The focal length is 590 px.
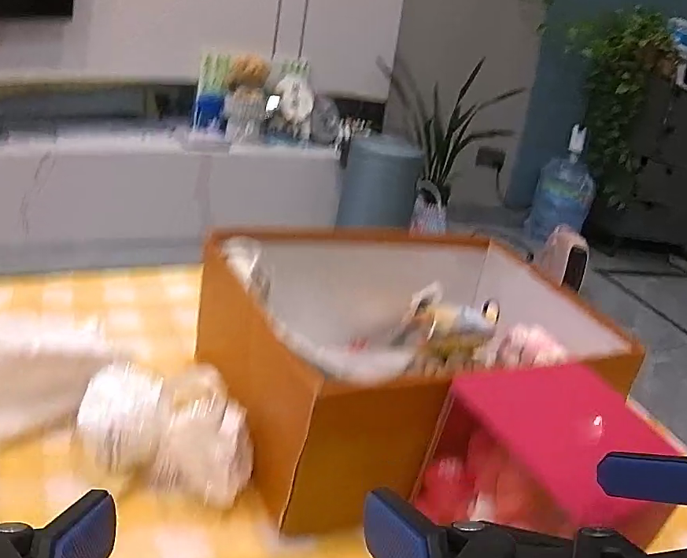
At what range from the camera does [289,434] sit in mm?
302

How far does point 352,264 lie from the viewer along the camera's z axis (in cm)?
49.8

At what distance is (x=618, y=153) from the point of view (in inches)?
96.60

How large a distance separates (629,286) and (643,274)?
0.317 meters

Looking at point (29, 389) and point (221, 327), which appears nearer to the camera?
point (29, 389)

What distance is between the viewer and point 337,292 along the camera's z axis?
1.644 feet

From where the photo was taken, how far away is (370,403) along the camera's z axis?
28.8 centimetres

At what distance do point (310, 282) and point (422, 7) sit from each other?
74.67 inches

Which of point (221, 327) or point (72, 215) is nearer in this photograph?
point (221, 327)

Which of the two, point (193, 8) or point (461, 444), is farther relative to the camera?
point (193, 8)

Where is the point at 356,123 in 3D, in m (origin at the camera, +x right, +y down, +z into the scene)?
(0.061, -0.566, 2.077)

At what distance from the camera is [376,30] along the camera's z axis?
200.2 cm

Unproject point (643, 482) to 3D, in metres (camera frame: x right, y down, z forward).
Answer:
(0.121, 0.073, 0.197)

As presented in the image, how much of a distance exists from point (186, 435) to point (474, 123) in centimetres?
225.8

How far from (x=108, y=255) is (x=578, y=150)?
198.5 cm

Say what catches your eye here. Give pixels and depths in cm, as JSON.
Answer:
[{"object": "orange box", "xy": [316, 434], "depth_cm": 28.4}, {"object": "folded white cloth", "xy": [25, 371], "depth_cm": 32.7}, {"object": "pink box", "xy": [552, 434], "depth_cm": 28.7}]

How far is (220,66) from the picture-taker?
179.7cm

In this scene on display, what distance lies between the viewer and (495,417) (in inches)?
11.36
